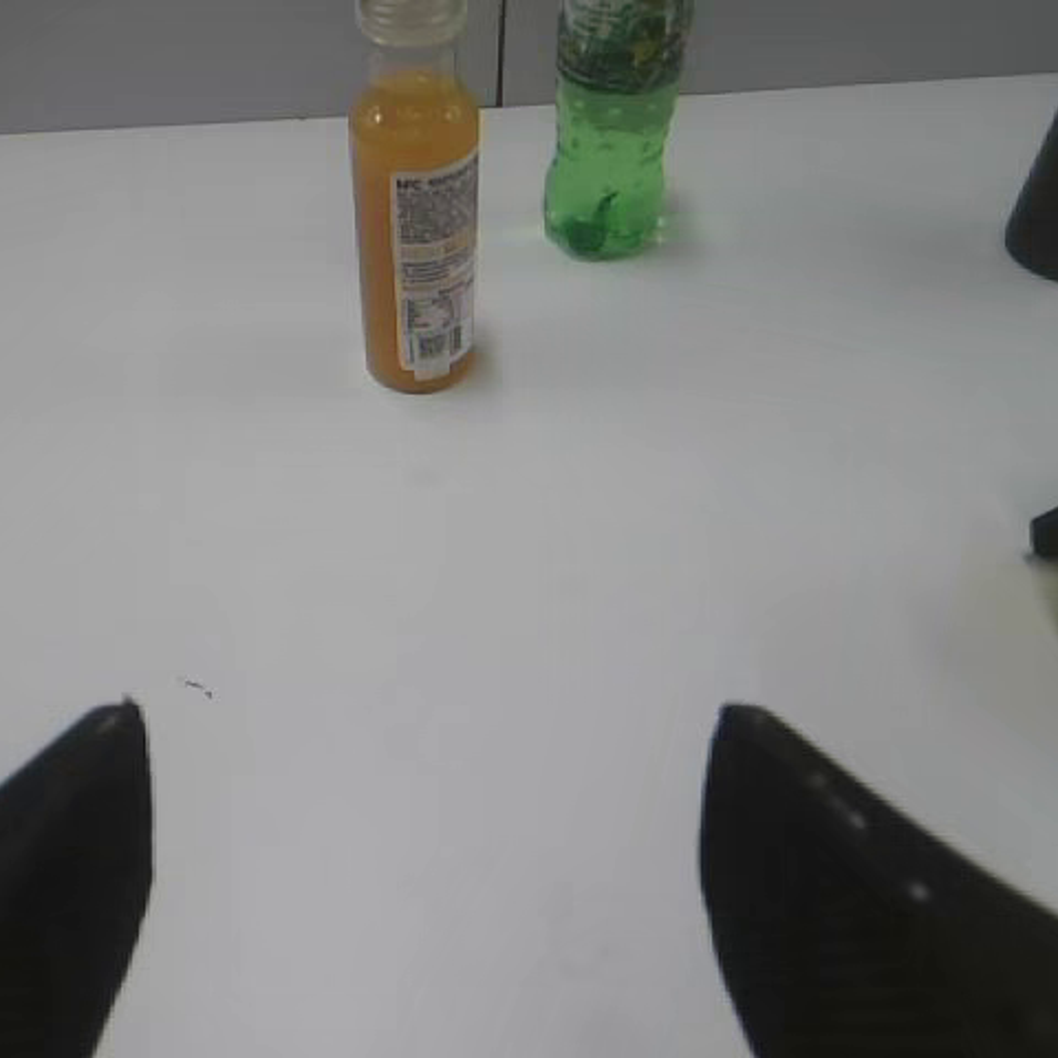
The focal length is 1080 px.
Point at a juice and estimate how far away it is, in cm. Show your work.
Position in the image: (616, 133)
Edge pixels: (556, 124), (668, 133)
Size in pixels = sqrt((668 - 556)^2 + (133 - 124)^2) = 112 px
Real size ≈ 5.5 cm
Depth = focal length * real size / size in pixels = 1080 * 5.5 / 112 = 53.0 cm
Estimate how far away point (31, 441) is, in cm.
48.5
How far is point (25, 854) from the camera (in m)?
0.088
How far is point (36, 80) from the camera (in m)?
0.646
